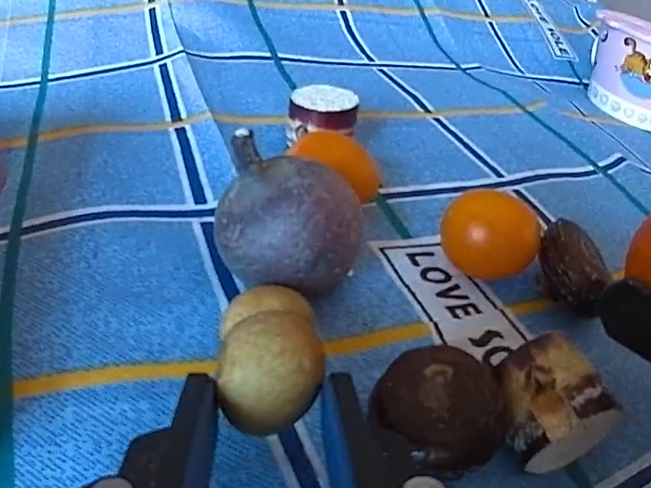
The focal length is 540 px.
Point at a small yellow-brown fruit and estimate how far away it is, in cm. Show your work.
Position in the image: (268, 373)
Edges: (265, 312), (277, 433)
Span in pixels = sqrt((277 - 265)**2 + (433 - 312)**2) = 122 px
Real span ~ 2.7 cm
Distance from the camera = focal length * real span / span in pixels = 540 * 2.7 / 122 = 12.0 cm
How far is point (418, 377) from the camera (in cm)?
13.1
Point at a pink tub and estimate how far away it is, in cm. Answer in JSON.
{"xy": [638, 81], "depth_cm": 35.0}
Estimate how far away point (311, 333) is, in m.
0.12
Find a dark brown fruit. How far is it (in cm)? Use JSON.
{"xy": [438, 404], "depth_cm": 12.4}
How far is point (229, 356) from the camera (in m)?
0.12
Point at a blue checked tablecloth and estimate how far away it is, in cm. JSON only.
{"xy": [460, 68], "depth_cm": 39.1}
